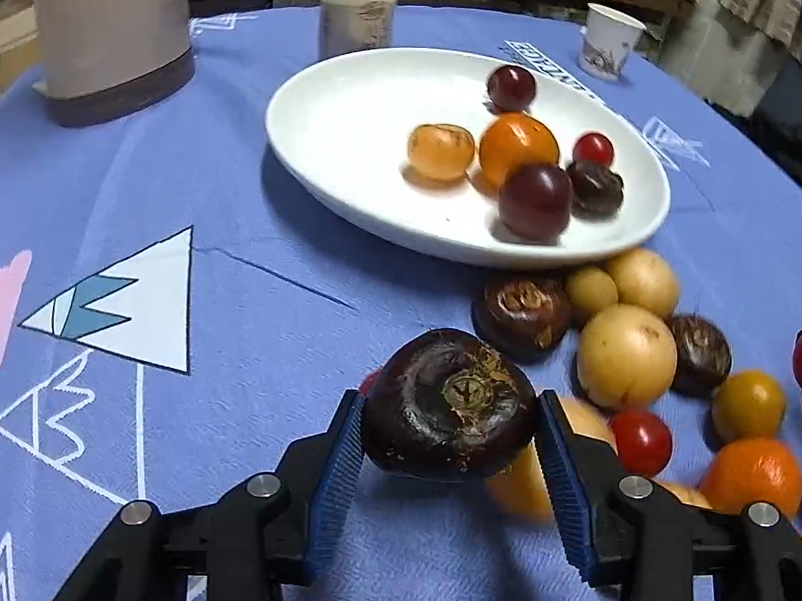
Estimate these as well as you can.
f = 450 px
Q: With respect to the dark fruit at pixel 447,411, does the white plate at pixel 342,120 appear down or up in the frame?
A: Up.
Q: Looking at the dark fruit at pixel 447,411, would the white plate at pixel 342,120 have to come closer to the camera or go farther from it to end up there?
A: Closer.
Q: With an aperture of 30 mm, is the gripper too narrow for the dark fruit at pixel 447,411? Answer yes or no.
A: Yes.
